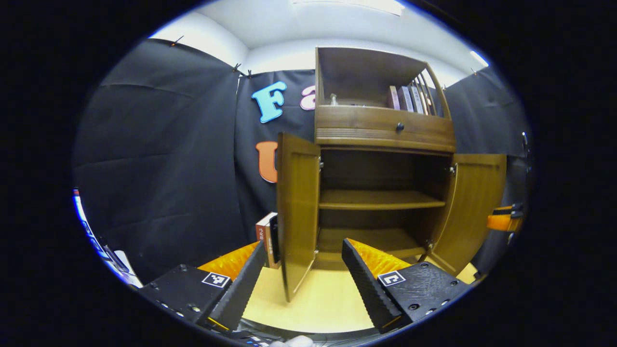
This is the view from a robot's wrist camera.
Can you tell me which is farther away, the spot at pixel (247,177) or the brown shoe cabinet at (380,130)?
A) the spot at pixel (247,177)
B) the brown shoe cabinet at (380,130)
A
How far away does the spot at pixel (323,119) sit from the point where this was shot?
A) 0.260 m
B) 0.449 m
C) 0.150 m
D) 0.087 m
B
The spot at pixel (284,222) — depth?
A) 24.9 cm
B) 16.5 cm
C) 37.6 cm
A
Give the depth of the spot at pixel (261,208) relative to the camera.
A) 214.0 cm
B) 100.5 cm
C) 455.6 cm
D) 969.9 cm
B
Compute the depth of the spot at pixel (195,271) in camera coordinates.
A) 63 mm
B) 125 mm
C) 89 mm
A
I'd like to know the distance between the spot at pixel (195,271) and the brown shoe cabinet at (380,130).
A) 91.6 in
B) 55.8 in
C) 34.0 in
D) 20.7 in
D
